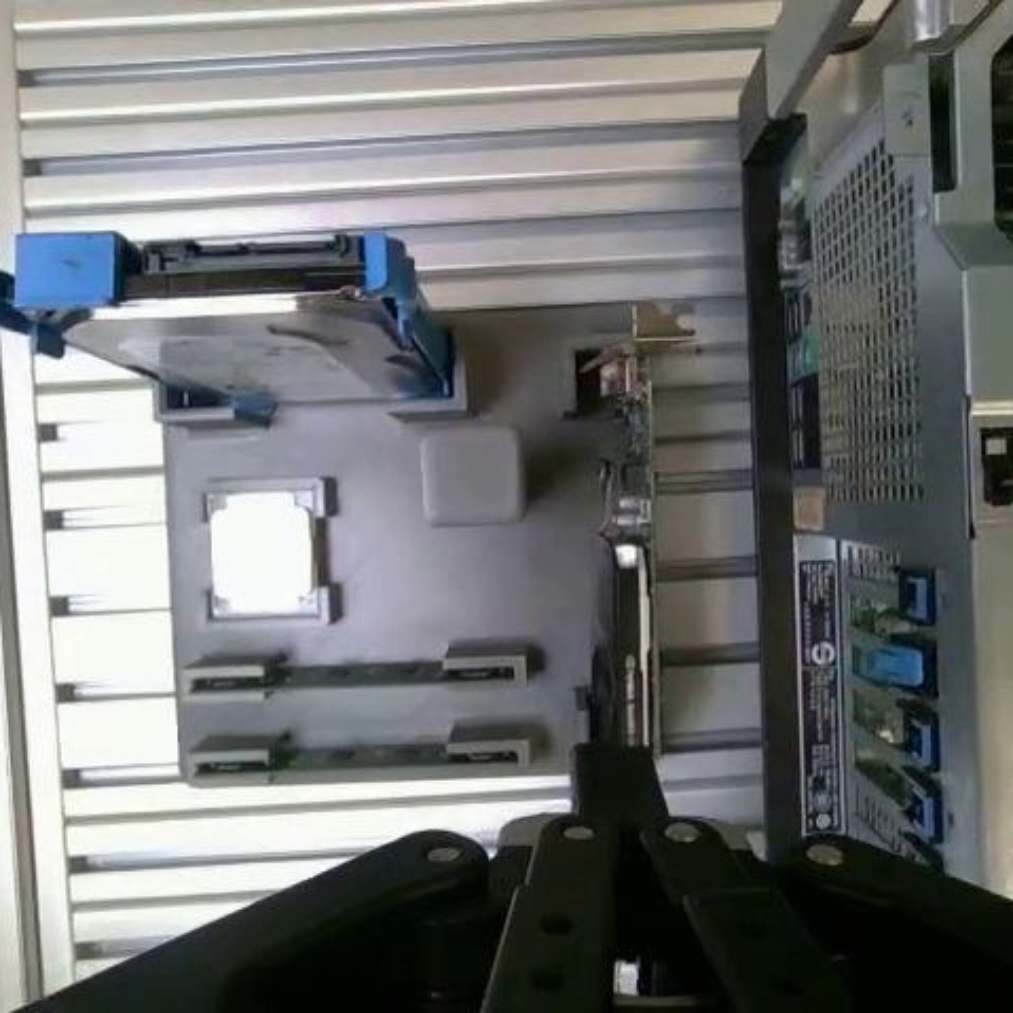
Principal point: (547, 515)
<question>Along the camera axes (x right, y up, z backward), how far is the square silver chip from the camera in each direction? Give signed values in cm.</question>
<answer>-12.1, -1.5, -35.7</answer>
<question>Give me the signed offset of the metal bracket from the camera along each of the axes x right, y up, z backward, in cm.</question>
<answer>3.5, 5.8, -25.2</answer>
